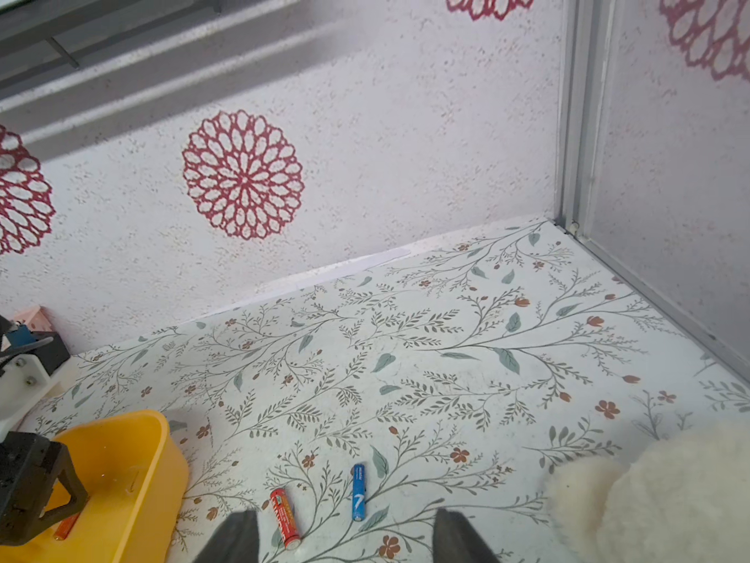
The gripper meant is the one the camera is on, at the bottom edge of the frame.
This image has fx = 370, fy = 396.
Is the blue battery at pixel (x=358, y=492) within a radius of 40 centimetres around the gripper fingertips? Write 1 for yes and 0 for no.
Answer: 1
